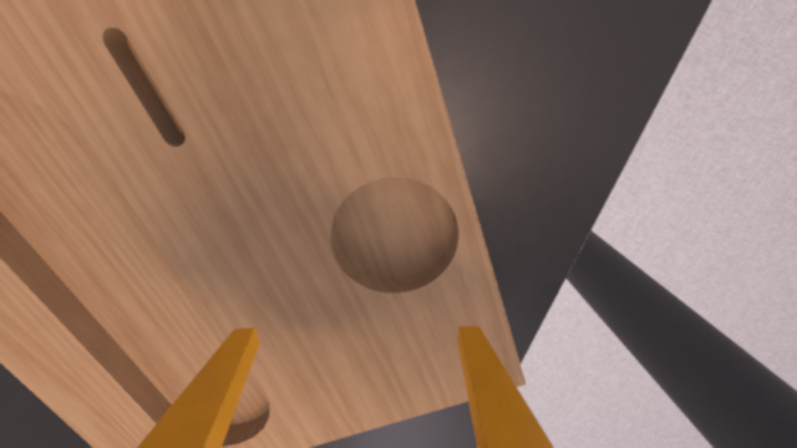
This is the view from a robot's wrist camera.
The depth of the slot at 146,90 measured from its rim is 1.0 cm.
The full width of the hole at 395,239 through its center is 4.3 cm.
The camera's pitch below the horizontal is 66 deg.
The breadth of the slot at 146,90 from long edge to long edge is 0.7 cm.
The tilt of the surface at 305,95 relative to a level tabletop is 0 deg.
